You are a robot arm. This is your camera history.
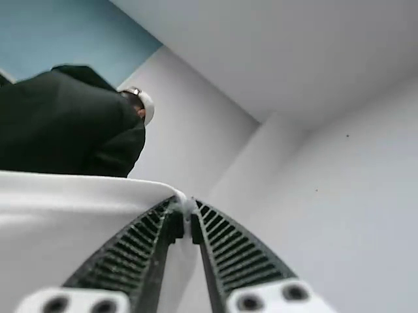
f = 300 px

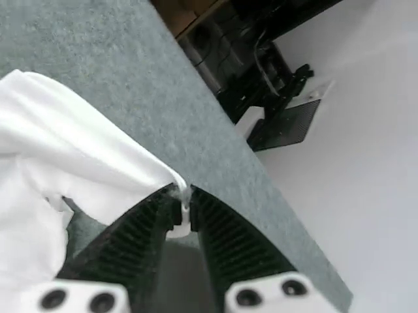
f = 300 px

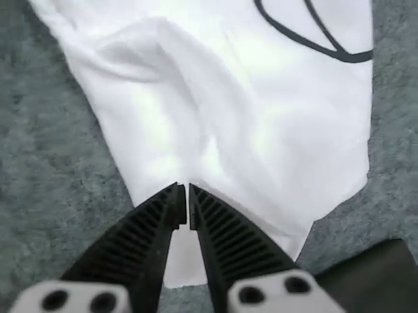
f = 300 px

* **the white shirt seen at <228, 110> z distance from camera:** 14 centimeters.
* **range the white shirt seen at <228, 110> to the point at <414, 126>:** 11 centimeters.
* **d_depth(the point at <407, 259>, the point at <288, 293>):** 12 centimeters.
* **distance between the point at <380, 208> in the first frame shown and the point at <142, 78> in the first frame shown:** 187 centimeters.
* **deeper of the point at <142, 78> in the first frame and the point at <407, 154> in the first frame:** The point at <142, 78> in the first frame.
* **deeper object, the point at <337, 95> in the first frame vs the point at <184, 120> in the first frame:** The point at <184, 120> in the first frame.
